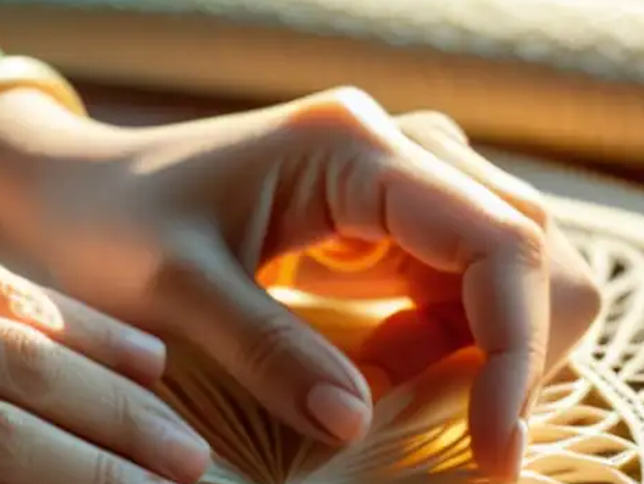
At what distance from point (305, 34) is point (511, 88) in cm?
12

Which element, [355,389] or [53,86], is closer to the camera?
[355,389]

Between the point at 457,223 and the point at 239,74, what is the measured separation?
31cm

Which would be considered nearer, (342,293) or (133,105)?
(342,293)

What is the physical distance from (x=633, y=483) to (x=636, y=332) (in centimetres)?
12

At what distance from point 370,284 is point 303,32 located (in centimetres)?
23

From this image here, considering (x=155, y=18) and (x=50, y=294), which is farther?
(x=155, y=18)

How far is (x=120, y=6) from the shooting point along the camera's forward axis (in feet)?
3.16

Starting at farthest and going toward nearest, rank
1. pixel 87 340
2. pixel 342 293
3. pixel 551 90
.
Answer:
pixel 551 90, pixel 342 293, pixel 87 340

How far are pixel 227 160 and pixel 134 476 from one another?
162mm

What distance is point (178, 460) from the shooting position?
624 millimetres

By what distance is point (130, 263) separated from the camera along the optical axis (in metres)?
0.72

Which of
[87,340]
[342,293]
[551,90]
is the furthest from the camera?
[551,90]

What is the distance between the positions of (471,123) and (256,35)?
0.13 metres

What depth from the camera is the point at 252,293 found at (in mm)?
680

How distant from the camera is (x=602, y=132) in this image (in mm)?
915

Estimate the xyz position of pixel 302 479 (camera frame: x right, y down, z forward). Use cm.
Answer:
(-1, 9, 67)

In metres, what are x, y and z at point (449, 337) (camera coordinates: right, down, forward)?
(0.05, 0.04, 0.73)

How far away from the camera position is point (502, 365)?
0.66 metres

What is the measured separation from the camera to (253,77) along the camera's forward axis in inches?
38.0

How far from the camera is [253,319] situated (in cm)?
67

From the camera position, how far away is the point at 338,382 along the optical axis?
66cm

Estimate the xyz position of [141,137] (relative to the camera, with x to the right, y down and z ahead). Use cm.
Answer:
(-8, -5, 76)
